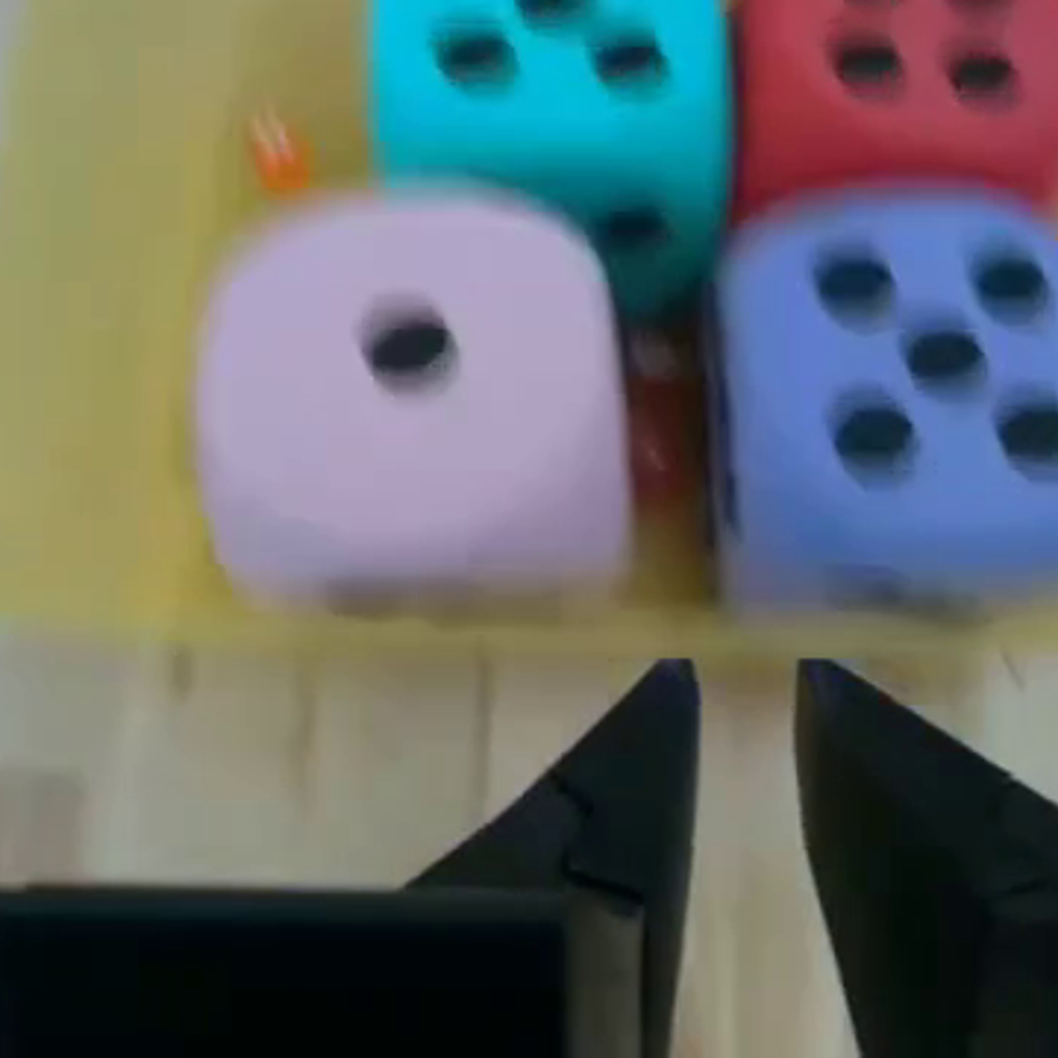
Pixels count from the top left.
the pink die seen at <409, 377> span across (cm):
8
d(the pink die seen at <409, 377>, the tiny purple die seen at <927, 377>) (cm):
10
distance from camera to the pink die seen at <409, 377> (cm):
18
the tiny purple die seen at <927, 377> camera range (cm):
19
